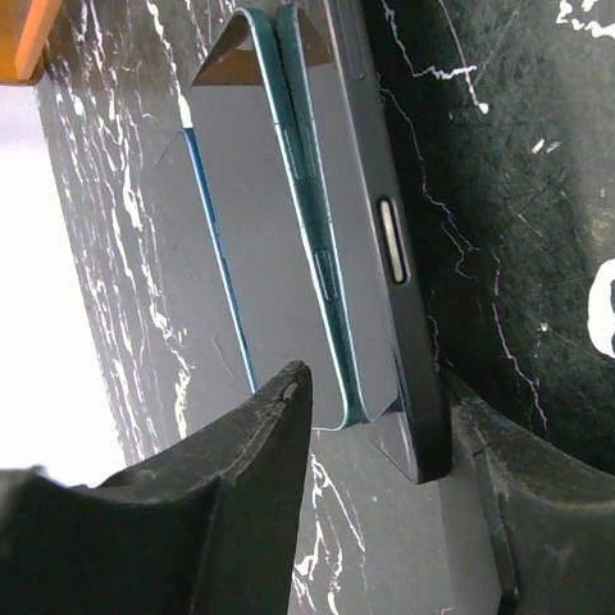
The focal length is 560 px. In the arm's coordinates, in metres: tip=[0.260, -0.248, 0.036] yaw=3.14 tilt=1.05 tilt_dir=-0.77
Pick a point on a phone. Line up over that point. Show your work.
Phone: at (392, 288)
Going straight down, the gripper lands at: (416, 365)
Offset right in the picture: about 0.023 m, after correcting for the viewing angle (in raw pixels, the point is left of the landing spot)
Offset up in the picture: about 0.029 m
Picture right, in the arm's axes = (cos(yaw), sin(yaw)) = (cos(3.14), sin(3.14)) = (-1.000, 0.002)
Picture up, in the arm's axes = (-sin(yaw), cos(yaw)) = (-0.002, -1.000)
Move = offset right * picture right + offset up * picture up = 0.023 * (-1.000, 0.002) + 0.029 * (-0.002, -1.000) = (-0.023, -0.029) m
Target = tip + move = (0.260, -0.248) + (-0.023, -0.029) = (0.237, -0.277) m
Length of the move = sqrt((-0.023)^2 + (-0.029)^2) = 0.037 m
Lined up before moving (within 0.02 m)? 0.037 >= 0.02, so no
